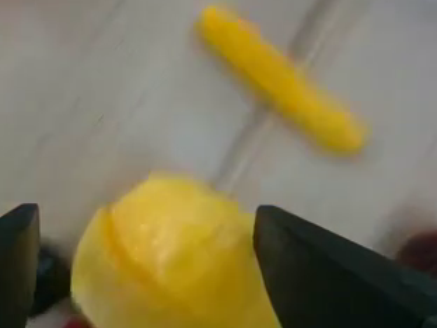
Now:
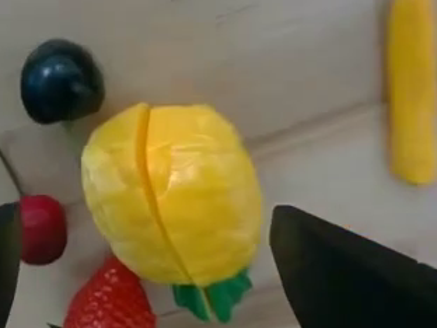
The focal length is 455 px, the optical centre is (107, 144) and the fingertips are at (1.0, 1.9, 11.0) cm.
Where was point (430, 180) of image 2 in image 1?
[364, 139]
